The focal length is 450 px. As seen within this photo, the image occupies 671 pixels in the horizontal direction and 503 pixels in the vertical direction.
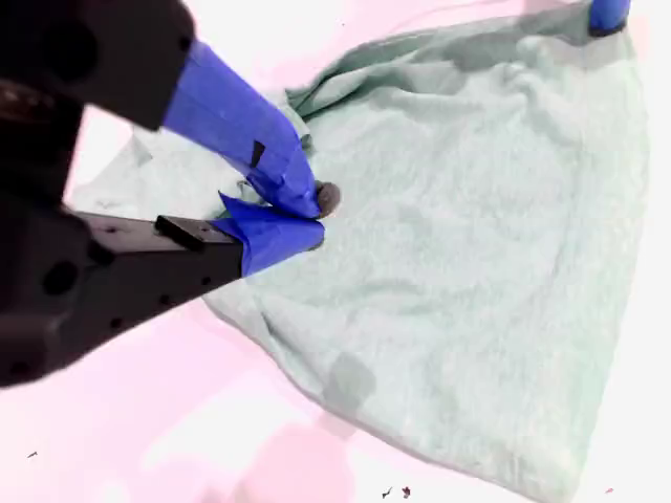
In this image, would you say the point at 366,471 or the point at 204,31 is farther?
the point at 204,31

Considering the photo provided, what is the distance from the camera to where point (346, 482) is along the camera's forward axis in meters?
0.147

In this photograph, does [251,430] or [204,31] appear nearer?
[251,430]

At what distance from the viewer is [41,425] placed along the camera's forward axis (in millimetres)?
195

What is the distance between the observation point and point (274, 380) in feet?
0.558

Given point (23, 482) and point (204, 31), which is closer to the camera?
point (23, 482)

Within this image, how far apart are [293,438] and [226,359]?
0.044 metres

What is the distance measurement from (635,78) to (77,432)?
0.269 meters

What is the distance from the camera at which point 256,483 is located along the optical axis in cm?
15.5

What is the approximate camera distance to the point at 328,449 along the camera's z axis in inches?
6.01

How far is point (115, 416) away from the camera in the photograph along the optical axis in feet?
0.610

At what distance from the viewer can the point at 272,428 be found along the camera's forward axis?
163 millimetres

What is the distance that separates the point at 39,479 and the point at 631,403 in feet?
0.708

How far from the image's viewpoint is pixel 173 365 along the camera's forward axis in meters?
0.189

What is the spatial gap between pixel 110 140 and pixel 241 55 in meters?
0.099

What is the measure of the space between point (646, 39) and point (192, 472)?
254mm

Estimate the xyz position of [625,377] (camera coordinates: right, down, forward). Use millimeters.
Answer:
(78, 44, 136)

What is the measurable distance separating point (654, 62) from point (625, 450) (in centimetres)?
15.8

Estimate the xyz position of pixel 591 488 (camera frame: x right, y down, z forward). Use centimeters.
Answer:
(6.3, 7.3, 12.5)

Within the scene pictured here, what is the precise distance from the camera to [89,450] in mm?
182

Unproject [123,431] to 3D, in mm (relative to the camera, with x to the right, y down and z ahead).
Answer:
(-92, 82, 181)
